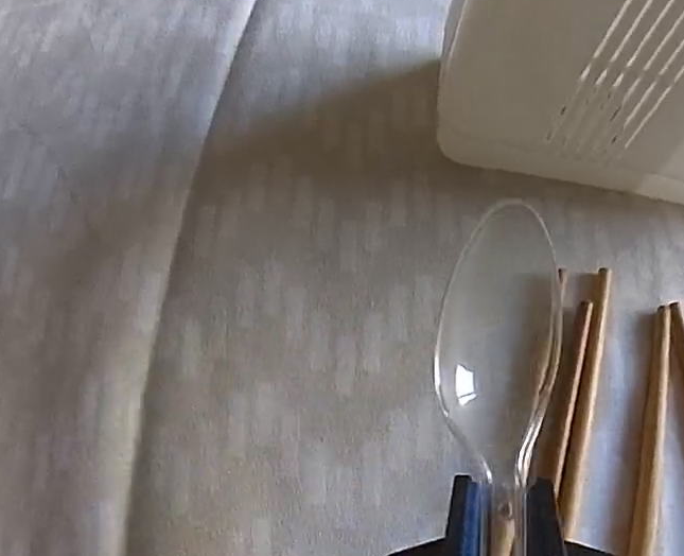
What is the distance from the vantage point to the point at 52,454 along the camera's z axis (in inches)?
6.26

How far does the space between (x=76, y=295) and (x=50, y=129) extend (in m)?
0.06

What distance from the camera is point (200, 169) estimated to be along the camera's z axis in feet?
0.64

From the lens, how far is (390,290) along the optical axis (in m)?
0.18

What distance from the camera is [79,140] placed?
7.77 inches

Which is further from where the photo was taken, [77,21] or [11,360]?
[77,21]

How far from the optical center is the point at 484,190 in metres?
0.20

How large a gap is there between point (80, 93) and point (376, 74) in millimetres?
102

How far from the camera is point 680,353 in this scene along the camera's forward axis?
0.17 meters

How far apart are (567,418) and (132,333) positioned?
12.0cm

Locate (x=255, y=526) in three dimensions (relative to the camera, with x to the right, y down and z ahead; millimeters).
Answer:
(-24, 61, 154)

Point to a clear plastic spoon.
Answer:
[495,325]

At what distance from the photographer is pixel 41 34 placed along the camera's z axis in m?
0.22

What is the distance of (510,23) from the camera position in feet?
0.46

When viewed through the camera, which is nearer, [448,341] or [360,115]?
[448,341]

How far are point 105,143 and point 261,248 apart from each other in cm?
6.6

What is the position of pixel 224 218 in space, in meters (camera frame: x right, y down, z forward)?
(-0.035, -0.017, 0.188)
